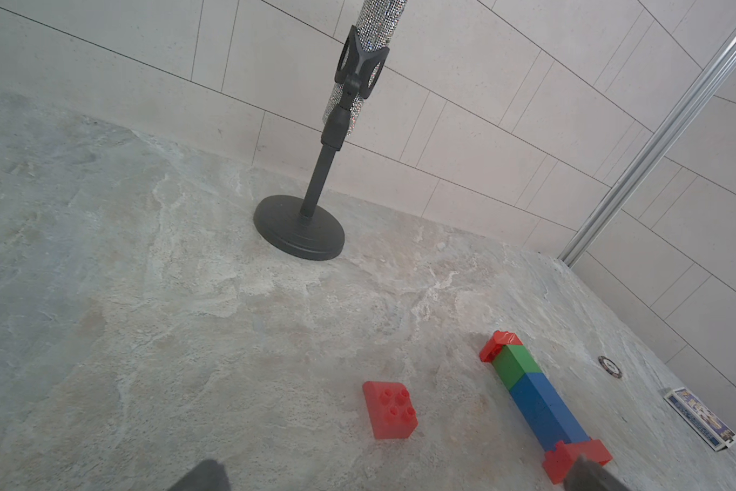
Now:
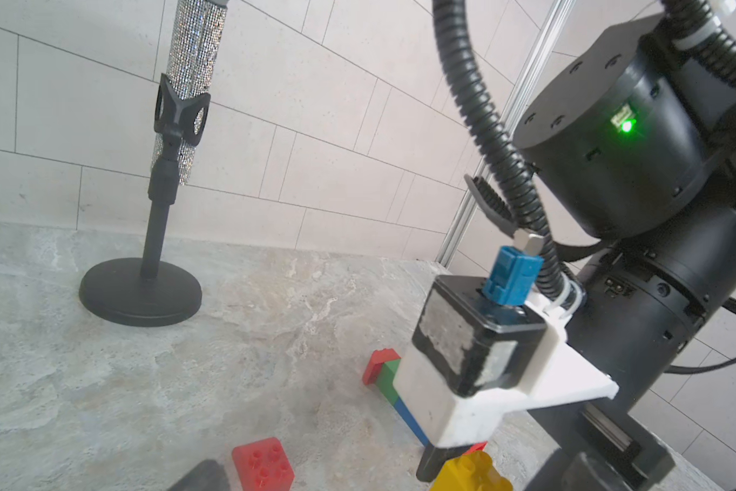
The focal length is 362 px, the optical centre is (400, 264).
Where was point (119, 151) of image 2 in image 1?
[295, 101]
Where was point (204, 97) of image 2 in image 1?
[384, 51]
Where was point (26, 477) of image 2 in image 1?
[213, 354]
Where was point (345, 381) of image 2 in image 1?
[463, 352]
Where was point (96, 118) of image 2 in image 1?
[284, 68]
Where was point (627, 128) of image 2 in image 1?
moved
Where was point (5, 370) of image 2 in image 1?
[203, 266]
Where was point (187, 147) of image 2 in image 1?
[359, 100]
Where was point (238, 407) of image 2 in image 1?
[369, 347]
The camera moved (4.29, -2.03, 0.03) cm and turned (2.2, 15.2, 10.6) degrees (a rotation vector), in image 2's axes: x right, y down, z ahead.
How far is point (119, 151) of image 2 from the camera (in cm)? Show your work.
Same point in image 1: (295, 101)
Lens distortion: small, but non-square pixels can throw off triangulation
Estimated depth ≈ 46.4 cm
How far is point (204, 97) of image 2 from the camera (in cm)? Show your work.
Same point in image 1: (384, 51)
Lens distortion: small, but non-square pixels can throw off triangulation
Estimated depth ≈ 35.3 cm
